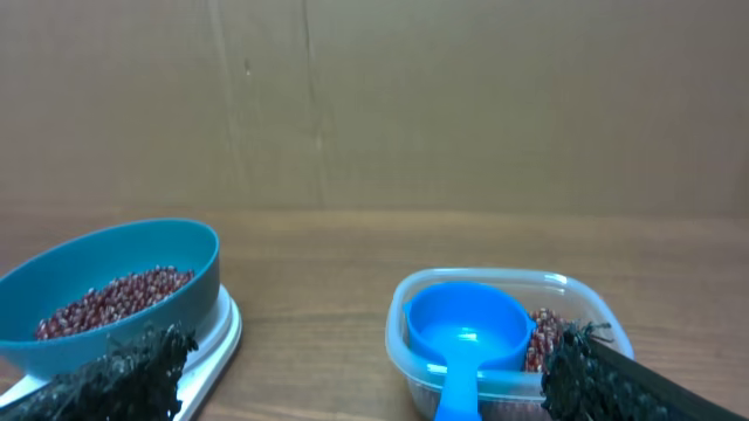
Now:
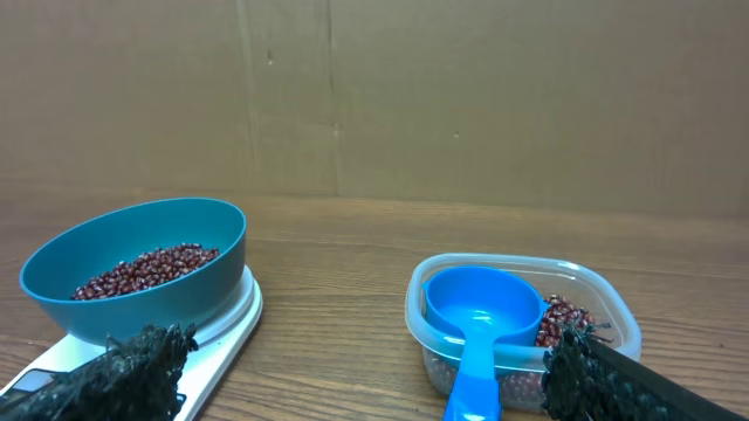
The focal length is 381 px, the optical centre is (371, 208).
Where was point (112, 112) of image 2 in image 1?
[89, 130]
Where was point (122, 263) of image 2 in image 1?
[91, 291]
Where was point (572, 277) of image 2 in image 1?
[561, 290]
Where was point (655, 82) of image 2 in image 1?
[641, 81]
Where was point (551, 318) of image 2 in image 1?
[541, 334]
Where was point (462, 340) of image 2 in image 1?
[444, 368]
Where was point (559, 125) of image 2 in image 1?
[546, 128]
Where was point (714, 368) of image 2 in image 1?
[712, 381]
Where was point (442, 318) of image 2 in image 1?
[424, 343]
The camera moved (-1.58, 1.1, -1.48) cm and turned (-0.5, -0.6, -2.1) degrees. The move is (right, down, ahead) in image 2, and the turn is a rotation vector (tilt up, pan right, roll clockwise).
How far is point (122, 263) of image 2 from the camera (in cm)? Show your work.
Same point in image 1: (91, 291)
Lens distortion: small
With the camera's turn undone = (91, 291) rotated by (0.5, 0.6, 2.1) degrees = (95, 277)
Disparity in x = 95 − 122 = -27 px
Pixels from centre = 95 − 371 = -276 px
Depth = (focal length × move right − pixels from centre × move ahead) ÷ disparity = (381 × (-1.58) − (-276) × (-1.48)) ÷ (-27) = (-601.98 − 408.48) ÷ (-27) = -1010.46 ÷ (-27) = 37.4 cm
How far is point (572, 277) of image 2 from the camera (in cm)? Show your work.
Same point in image 1: (561, 290)
Lens distortion: small
With the camera's turn undone = (561, 290) rotated by (0.5, 0.6, 2.1) degrees = (563, 294)
Disparity in y = 294 − 277 = 17 px
Pixels from centre = 294 − 208 = 86 px
Depth = (focal length × move down − pixels from centre × move ahead) ÷ disparity = (381 × 1.1 − 86 × (-1.48)) ÷ 17 = (419.1 − (-127.28)) ÷ 17 = 546.38 ÷ 17 = 32.1 cm
